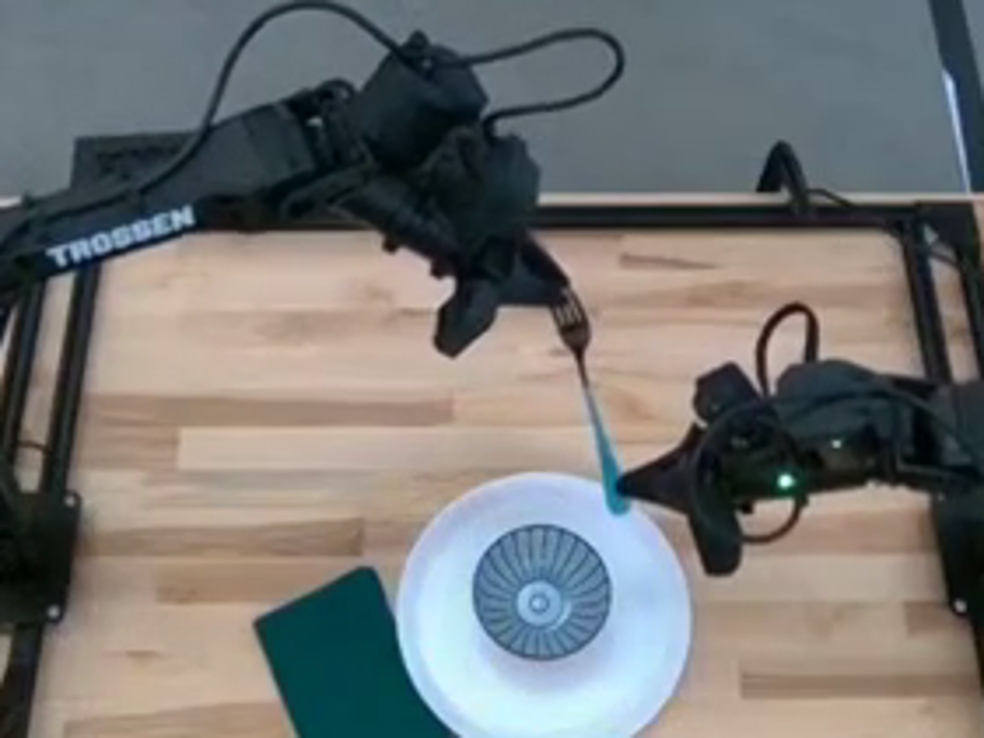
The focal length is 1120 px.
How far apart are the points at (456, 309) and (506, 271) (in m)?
0.058
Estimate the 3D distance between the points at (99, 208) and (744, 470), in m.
0.488
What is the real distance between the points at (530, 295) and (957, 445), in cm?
32.1
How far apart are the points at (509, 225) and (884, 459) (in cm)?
32.4
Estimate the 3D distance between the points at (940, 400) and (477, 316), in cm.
33.5
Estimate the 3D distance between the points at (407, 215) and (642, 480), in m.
0.282
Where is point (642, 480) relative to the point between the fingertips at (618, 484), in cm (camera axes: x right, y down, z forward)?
1.6, -0.5, -2.4
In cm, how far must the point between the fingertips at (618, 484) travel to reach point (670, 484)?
4.9
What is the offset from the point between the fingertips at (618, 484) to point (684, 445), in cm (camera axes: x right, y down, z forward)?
4.9, -3.3, -2.5
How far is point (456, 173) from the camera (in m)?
0.791
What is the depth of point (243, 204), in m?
0.706
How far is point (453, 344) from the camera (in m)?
0.779
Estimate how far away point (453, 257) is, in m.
0.803
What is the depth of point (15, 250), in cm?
66.9
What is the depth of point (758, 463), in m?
0.832
